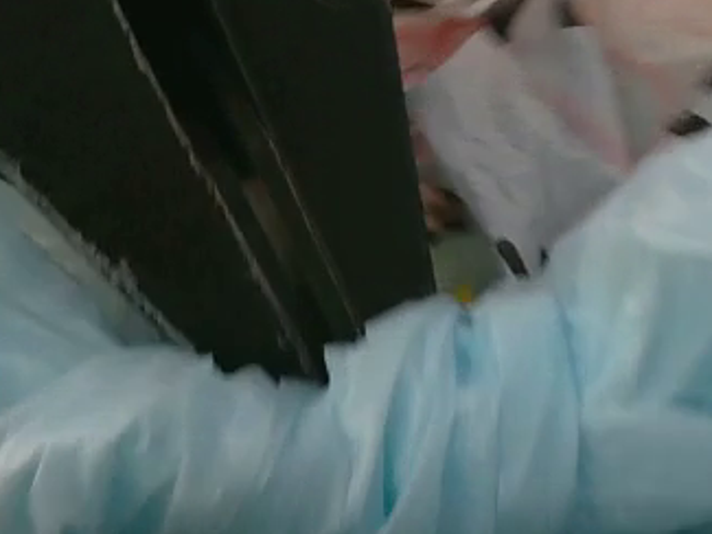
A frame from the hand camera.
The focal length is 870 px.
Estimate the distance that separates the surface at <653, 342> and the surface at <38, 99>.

That's roughly 55 millimeters.

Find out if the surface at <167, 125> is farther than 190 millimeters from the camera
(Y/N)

N

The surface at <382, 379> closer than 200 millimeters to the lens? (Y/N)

Y

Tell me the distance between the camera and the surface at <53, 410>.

I'd say 71 millimeters.

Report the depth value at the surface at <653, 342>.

Maybe 71 millimeters.

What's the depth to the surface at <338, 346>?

The camera is 87 millimeters from the surface at <338, 346>.

